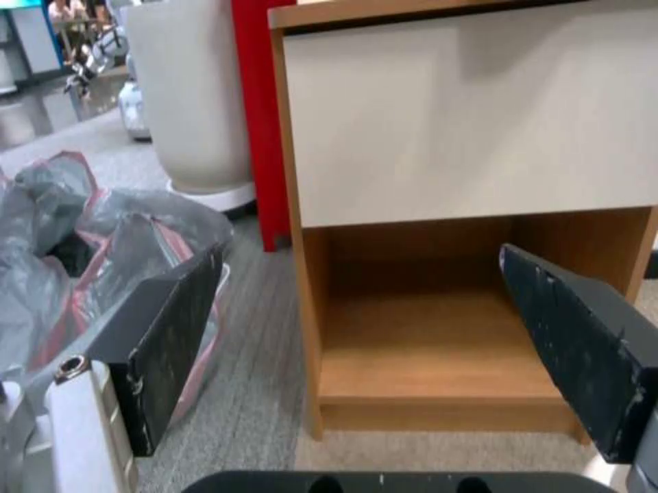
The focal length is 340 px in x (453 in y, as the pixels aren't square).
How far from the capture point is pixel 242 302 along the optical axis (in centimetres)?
76.0

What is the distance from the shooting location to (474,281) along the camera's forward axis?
63.7cm

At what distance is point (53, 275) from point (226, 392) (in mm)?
363

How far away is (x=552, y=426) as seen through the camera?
1.528 ft

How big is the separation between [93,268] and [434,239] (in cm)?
65.3

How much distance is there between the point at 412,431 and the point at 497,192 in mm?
296

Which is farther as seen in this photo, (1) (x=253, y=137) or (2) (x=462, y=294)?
(1) (x=253, y=137)

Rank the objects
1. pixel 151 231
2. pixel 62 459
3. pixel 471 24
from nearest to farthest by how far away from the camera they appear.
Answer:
pixel 62 459, pixel 471 24, pixel 151 231

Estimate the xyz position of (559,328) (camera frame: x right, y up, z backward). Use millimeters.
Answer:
(62, -16, -91)

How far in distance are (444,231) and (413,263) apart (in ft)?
0.26

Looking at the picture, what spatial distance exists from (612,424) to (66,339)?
2.144 ft

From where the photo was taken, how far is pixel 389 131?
31.7 centimetres

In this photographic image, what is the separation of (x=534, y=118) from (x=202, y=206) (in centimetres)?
71.3

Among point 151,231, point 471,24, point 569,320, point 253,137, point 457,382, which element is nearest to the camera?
point 569,320

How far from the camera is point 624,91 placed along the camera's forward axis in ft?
0.96

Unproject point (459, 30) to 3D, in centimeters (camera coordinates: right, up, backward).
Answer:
(11.0, 13.8, -28.4)

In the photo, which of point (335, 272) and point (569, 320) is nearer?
point (569, 320)

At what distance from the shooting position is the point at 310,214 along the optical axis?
1.166 ft

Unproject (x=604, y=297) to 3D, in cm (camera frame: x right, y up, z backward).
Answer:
(7.0, -0.9, -8.5)

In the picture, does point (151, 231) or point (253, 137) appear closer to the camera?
point (151, 231)

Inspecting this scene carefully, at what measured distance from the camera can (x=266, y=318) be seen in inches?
28.07

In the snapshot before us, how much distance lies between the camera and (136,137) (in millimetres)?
2030

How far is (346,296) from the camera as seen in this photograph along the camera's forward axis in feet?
2.08
